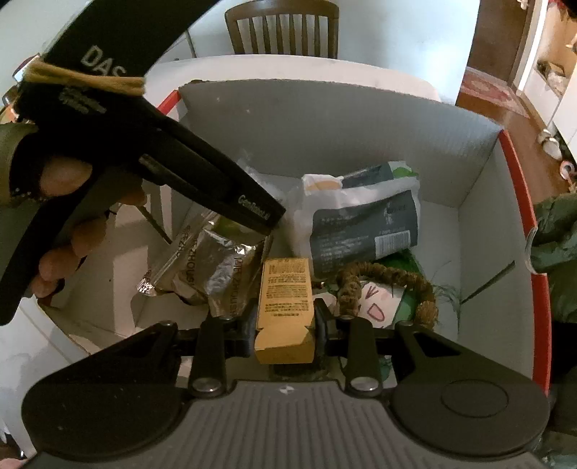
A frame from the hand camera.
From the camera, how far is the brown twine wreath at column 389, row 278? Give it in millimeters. 168 millimeters
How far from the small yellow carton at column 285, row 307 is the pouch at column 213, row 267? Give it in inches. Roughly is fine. 3 inches
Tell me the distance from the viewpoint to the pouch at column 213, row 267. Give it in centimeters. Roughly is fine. 18 centimeters
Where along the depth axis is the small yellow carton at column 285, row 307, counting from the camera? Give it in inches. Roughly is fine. 5 inches
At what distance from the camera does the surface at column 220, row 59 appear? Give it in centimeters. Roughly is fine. 45 centimeters
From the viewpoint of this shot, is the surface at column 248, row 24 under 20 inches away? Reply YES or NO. NO
